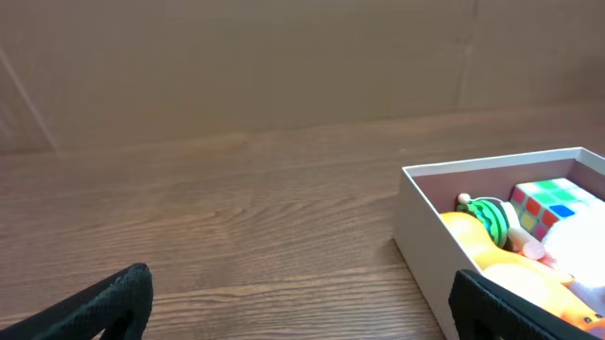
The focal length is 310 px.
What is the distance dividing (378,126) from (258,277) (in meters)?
0.394

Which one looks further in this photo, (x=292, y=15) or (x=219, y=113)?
(x=219, y=113)

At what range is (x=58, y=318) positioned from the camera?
61 millimetres

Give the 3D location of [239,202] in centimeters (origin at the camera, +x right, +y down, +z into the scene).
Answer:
(-8.6, 4.2, 41.0)

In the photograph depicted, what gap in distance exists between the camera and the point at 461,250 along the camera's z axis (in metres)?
0.210

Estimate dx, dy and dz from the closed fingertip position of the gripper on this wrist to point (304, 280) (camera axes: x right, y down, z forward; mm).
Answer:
(1, 74, 203)

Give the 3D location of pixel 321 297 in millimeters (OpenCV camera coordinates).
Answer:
(16, 116, 282)

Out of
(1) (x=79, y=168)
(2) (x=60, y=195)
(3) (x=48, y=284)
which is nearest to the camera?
(3) (x=48, y=284)

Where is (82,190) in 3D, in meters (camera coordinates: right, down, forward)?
(-0.333, 0.029, 0.456)

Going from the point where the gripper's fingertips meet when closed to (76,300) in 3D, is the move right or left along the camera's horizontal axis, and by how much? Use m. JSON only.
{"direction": "left", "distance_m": 0.050}

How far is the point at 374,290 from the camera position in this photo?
0.285m

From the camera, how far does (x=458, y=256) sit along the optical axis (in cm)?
21.5

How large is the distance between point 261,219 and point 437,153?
302mm

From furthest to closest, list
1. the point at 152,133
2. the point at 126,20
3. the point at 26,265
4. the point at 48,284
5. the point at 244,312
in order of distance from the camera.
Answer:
the point at 152,133, the point at 126,20, the point at 26,265, the point at 48,284, the point at 244,312

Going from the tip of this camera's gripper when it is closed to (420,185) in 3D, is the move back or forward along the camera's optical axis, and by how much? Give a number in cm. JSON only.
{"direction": "forward", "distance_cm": 21.3}

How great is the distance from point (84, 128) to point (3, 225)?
0.227 m

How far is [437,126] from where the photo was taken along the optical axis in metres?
0.578

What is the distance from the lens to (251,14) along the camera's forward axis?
1.636ft

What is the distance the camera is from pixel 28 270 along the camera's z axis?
32.8cm

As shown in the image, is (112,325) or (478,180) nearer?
(112,325)

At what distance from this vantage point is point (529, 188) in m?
0.315

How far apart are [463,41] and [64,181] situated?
72.4 cm

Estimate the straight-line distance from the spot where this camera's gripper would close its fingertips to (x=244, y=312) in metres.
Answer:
0.207

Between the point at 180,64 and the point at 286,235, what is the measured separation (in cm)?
36.6

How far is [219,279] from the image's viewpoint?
0.305 m

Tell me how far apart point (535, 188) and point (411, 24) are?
35.7 cm

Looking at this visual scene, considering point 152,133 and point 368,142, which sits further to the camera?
point 152,133
